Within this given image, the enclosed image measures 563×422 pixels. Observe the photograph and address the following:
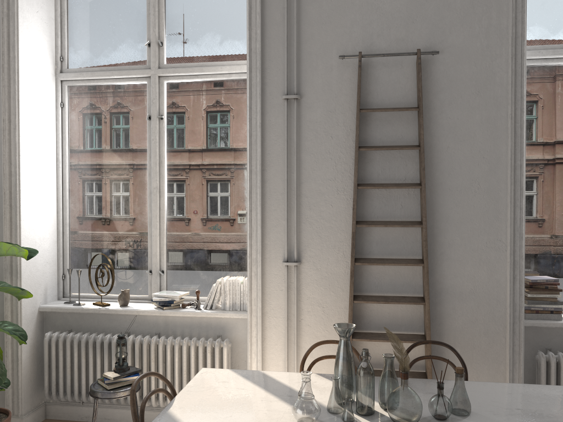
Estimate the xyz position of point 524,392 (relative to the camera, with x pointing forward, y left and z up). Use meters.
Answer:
(2.56, -1.27, -0.93)

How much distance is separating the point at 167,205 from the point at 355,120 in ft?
5.71

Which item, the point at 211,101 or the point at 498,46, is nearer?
the point at 498,46

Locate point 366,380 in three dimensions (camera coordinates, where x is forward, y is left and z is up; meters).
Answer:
(2.26, -0.40, -0.77)

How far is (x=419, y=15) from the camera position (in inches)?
129

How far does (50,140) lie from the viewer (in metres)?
4.12

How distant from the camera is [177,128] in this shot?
13.4ft

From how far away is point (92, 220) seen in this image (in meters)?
4.21

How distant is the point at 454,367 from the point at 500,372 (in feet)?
1.79

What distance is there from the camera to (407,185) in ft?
10.6

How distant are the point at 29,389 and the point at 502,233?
3.73 m

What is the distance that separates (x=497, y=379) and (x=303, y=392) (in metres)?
1.73

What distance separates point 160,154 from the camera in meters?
4.09

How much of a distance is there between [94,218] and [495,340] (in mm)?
3285

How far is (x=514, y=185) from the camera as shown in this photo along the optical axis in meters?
3.20

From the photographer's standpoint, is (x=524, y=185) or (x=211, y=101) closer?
(x=524, y=185)

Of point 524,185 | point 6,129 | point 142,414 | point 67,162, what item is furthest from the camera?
point 67,162

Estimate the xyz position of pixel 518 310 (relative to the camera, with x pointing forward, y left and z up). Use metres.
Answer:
(3.22, -1.56, -0.63)

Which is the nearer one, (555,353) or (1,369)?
(1,369)

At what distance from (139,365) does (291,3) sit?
292 cm

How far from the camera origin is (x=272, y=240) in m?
3.46

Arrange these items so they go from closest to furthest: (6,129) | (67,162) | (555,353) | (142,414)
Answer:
(142,414), (555,353), (6,129), (67,162)

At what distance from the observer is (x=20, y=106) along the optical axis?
3743mm
